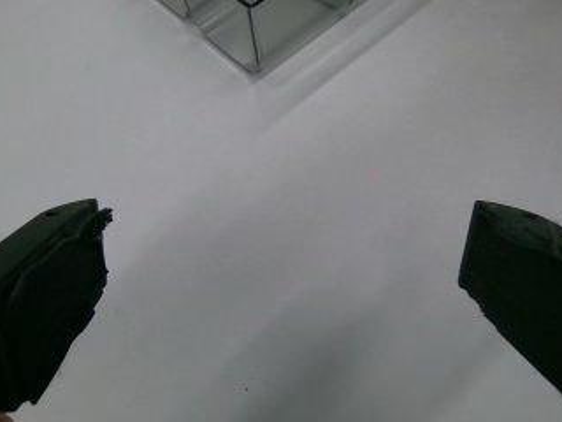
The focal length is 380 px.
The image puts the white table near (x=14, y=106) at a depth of 0.20 meters.
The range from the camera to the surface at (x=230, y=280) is 0.15 meters.
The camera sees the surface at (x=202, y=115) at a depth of 0.19 meters.
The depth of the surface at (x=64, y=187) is 0.18 meters.
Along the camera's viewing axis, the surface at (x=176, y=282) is 0.15 meters out.
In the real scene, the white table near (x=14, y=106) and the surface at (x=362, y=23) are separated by 0.19 meters, point to point.
